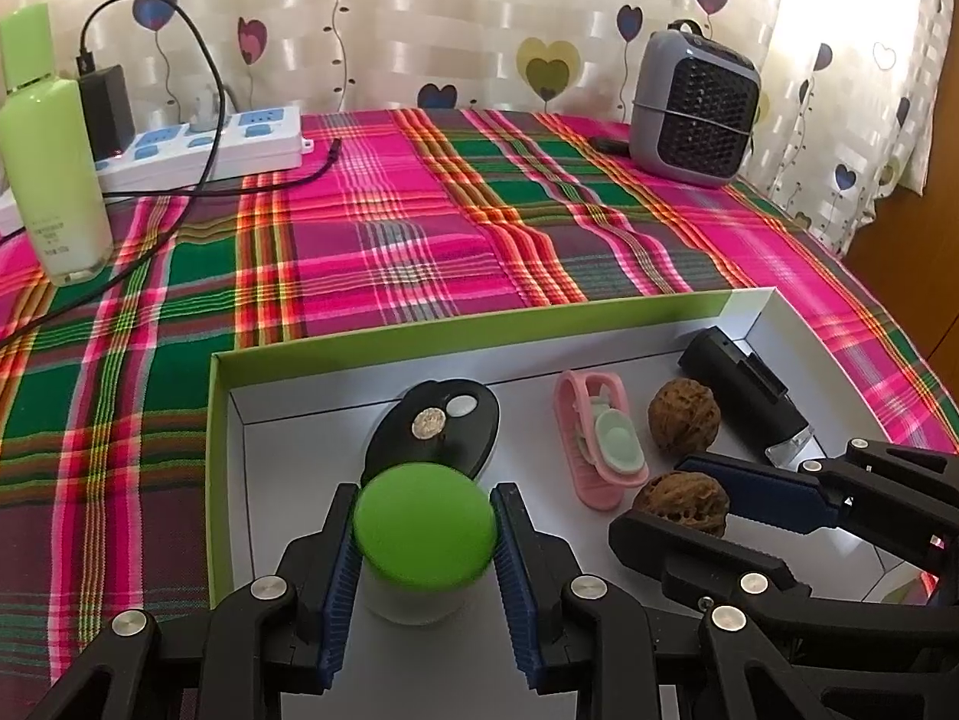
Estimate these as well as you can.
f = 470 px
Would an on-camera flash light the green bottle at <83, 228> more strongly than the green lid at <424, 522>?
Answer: No.
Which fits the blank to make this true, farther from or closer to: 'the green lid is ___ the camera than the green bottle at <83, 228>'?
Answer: Closer to.
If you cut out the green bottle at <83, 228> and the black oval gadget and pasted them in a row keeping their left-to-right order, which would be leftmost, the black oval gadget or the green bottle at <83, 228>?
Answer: The green bottle.
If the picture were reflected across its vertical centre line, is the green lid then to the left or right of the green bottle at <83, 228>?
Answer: Left.
